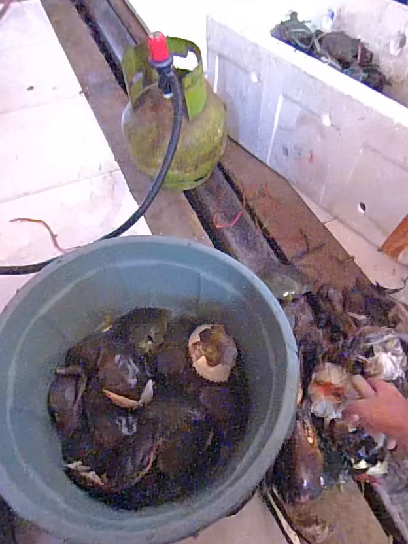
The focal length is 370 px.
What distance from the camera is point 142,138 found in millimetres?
847

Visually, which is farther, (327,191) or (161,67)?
(327,191)

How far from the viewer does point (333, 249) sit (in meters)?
0.867

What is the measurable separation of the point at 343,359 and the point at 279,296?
18.8 cm

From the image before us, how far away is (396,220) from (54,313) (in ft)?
2.289

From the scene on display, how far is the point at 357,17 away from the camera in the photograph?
3.261ft

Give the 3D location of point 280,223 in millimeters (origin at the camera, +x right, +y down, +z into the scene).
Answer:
(190, -119, 922)

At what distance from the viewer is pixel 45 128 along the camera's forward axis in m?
1.092

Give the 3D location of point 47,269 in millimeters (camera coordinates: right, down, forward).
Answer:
(-245, -4, 585)

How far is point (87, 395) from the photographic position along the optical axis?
653 millimetres

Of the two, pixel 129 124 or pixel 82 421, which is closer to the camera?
pixel 82 421

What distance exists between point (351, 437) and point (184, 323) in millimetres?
355

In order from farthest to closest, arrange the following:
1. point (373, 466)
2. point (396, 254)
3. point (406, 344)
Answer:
point (396, 254)
point (406, 344)
point (373, 466)

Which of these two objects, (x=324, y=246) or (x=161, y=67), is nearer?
(x=161, y=67)

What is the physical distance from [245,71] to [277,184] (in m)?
0.281

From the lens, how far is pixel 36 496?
0.446 meters

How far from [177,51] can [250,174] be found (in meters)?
0.344

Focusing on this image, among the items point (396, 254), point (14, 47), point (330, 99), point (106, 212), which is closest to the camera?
point (330, 99)

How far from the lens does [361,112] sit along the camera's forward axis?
0.701m

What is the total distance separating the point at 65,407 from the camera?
2.078ft

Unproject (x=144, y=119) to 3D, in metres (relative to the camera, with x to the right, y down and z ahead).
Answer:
(-0.132, -0.342, 0.835)

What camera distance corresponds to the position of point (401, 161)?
2.285ft

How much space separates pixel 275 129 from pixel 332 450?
2.330 feet
